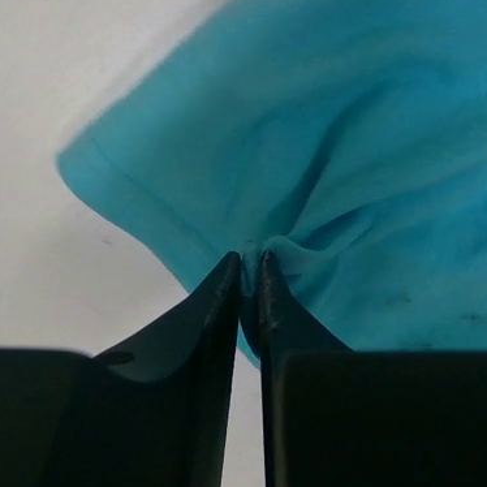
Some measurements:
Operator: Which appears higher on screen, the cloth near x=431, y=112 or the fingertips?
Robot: the cloth near x=431, y=112
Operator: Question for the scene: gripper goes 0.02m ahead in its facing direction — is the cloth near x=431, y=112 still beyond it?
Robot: yes
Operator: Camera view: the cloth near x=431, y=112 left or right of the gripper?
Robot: right
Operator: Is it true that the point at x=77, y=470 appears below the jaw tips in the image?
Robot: yes
